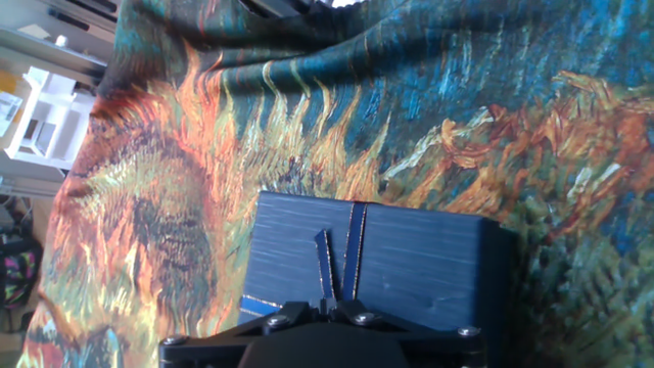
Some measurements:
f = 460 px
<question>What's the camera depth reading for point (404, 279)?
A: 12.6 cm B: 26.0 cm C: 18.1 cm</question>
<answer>B: 26.0 cm</answer>
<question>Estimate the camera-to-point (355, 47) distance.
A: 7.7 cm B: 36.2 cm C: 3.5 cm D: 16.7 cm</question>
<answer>B: 36.2 cm</answer>
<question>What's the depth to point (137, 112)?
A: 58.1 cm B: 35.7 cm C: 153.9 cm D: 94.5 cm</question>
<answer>A: 58.1 cm</answer>
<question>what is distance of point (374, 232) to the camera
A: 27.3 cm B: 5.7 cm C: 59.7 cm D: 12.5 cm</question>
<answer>A: 27.3 cm</answer>
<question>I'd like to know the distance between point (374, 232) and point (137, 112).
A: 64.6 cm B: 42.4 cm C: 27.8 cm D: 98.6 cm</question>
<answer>B: 42.4 cm</answer>
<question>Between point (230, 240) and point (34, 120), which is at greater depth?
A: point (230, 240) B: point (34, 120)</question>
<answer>B: point (34, 120)</answer>
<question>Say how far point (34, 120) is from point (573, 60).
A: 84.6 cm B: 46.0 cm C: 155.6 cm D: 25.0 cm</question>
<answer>C: 155.6 cm</answer>
